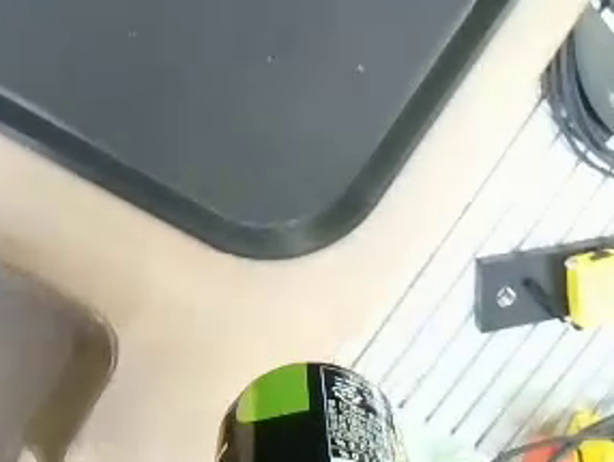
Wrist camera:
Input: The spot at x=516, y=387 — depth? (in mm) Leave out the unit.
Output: 638
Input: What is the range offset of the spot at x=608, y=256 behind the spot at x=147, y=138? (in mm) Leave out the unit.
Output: 229
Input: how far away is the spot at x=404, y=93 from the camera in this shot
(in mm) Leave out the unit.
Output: 370
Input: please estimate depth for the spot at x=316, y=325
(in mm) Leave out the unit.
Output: 405
